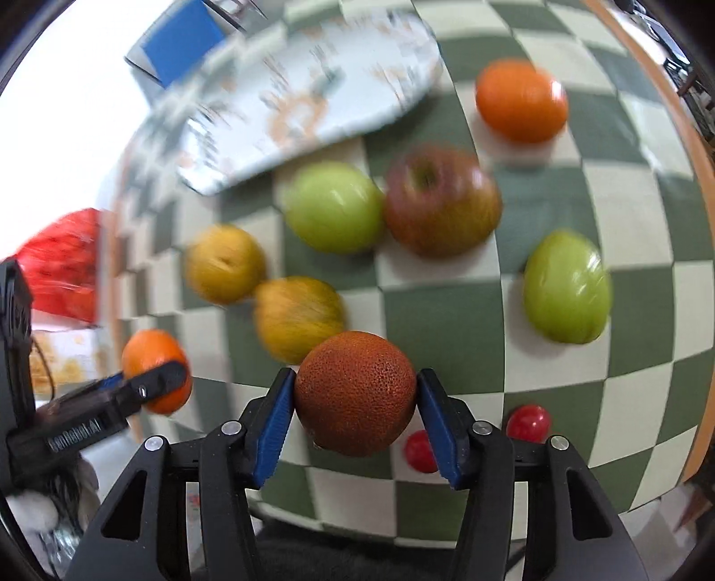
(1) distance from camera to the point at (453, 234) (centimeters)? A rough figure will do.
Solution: 12cm
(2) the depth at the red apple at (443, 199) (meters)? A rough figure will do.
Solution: 0.11m
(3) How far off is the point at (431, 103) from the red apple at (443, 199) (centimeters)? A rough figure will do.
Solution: 11cm
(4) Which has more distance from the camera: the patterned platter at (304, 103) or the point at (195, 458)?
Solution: the patterned platter at (304, 103)
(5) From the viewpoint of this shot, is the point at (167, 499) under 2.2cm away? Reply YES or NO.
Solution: NO
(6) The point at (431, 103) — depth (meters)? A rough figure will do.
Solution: 0.16m
